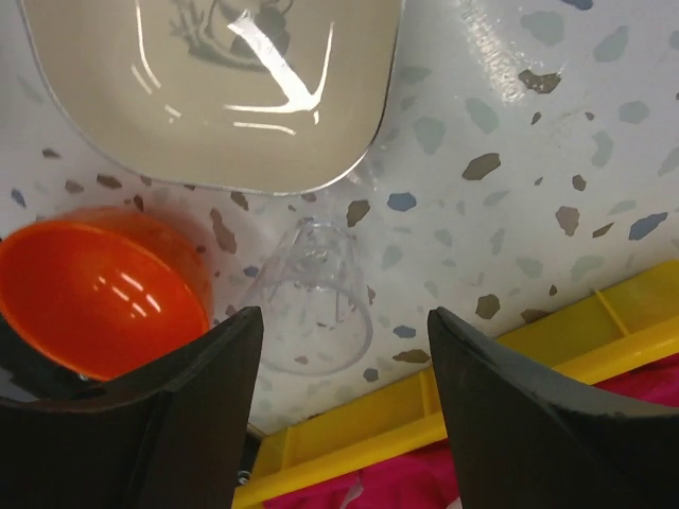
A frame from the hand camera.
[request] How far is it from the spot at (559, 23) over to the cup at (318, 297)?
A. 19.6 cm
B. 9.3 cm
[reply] A
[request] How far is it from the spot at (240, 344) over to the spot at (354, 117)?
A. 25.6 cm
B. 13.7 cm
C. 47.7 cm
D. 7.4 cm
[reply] B
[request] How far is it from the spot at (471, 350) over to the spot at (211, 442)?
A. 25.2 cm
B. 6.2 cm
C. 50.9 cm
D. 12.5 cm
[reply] B
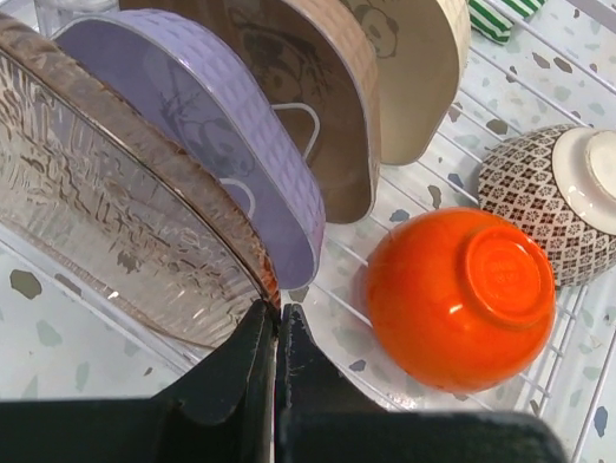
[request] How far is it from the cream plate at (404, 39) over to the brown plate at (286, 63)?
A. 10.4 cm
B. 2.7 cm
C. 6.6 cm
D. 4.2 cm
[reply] C
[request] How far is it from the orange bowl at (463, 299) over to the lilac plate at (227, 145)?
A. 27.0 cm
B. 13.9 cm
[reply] B
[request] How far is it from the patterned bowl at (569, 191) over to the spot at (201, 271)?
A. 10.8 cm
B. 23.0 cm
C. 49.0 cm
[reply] B
